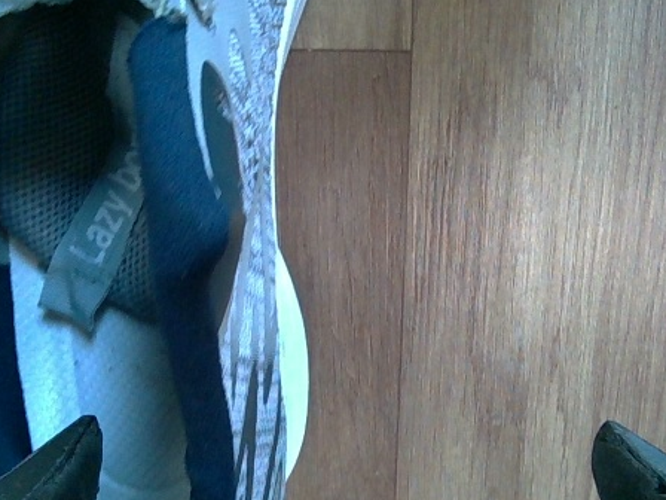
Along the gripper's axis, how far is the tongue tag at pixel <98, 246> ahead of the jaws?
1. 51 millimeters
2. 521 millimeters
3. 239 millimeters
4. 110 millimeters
1
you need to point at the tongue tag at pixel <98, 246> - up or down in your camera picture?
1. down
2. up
2
